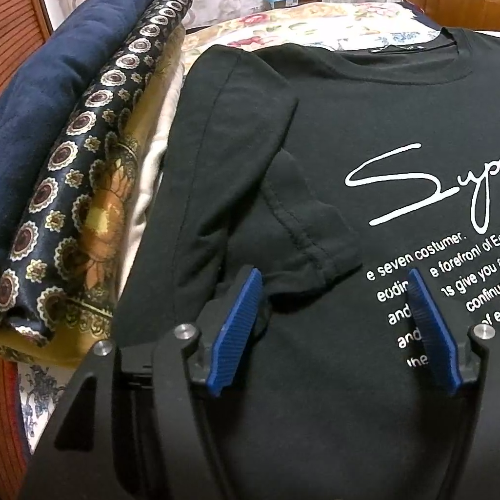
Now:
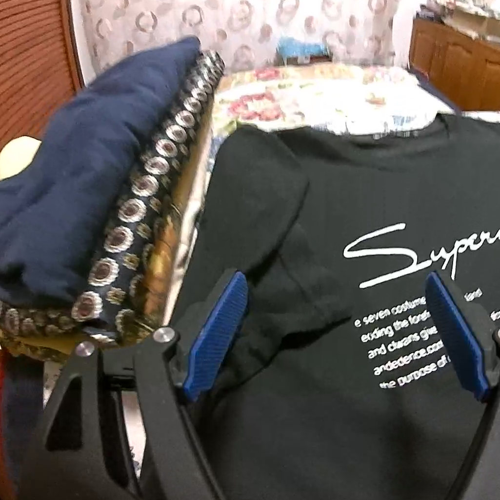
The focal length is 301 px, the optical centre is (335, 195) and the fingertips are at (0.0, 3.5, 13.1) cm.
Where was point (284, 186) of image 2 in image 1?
[266, 108]
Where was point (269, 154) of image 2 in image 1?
[248, 75]
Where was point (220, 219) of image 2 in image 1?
[185, 155]
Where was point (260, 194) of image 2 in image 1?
[236, 120]
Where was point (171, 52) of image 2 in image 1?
out of view
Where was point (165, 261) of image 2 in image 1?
[112, 216]
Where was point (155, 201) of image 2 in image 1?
[91, 139]
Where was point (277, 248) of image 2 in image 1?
[258, 181]
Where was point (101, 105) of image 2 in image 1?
[43, 49]
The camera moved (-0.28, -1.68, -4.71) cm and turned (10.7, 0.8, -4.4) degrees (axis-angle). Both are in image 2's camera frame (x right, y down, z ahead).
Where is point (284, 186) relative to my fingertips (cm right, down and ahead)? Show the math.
Match in image 1: (266, 108)
Lens distortion: too large to triangulate
Depth by eye ≈ 22.7 cm
Right of the camera ≈ -4.0 cm
Down from the camera ≈ -0.6 cm
Offset = (right, down, depth) − fingertips = (-4.0, -0.6, 22.7) − (0.0, 3.5, 13.1) = (-4.0, -4.1, 9.6) cm
Would the fingertips close on that exact spot? no
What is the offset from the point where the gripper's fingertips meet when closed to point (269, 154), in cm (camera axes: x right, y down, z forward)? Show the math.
Match in image 1: (248, 75)
Lens distortion: too large to triangulate
Depth by eye ≈ 24.0 cm
Right of the camera = (x − centre x) × depth ÷ focal length = (269 − 335) × 24.0 ÷ 301 = -5.3 cm
Down from the camera = (y − centre y) × depth ÷ focal length = (154 − 195) × 24.0 ÷ 301 = -3.3 cm
Offset = (right, down, depth) − fingertips = (-5.3, -3.3, 24.0) − (0.0, 3.5, 13.1) = (-5.3, -6.8, 10.9) cm
Would the fingertips close on that exact spot? no
